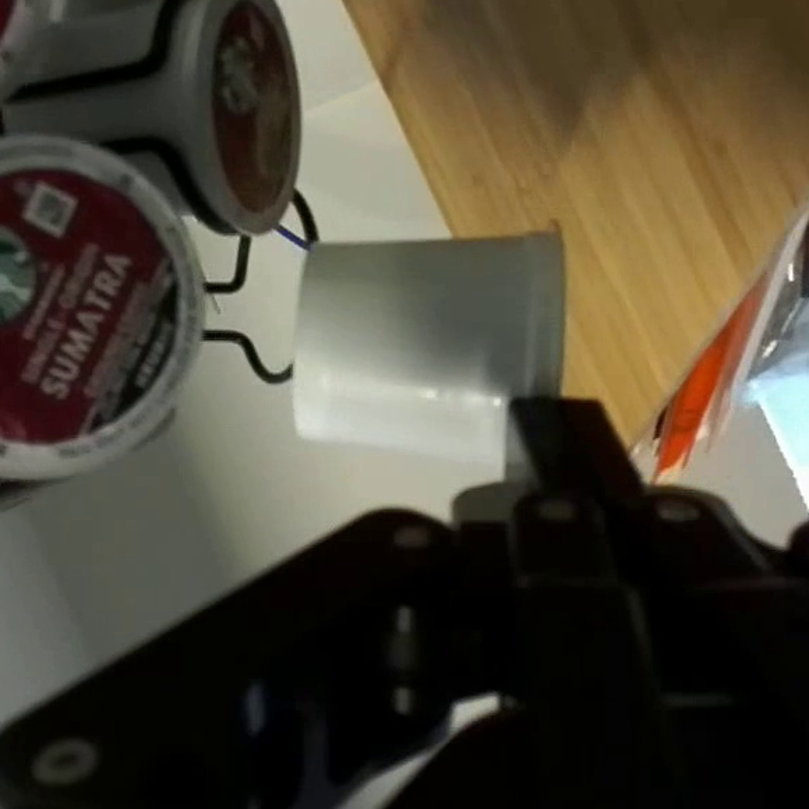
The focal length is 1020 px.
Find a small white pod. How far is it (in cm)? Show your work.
Pixel: (421, 339)
Opposite edges: (295, 350), (563, 357)
Size in pixels = sqrt((563 - 295)^2 + (357 - 350)^2) = 268 px
True size: about 4.7 cm
Depth = focal length * true size / size in pixels = 1020 * 4.7 / 268 = 17.9 cm
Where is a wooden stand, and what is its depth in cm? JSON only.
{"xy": [585, 31], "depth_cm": 26.3}
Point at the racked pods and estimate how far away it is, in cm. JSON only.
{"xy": [31, 303], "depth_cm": 15.1}
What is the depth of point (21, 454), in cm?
15.3
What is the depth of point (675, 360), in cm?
27.8
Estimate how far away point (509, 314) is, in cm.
17.4
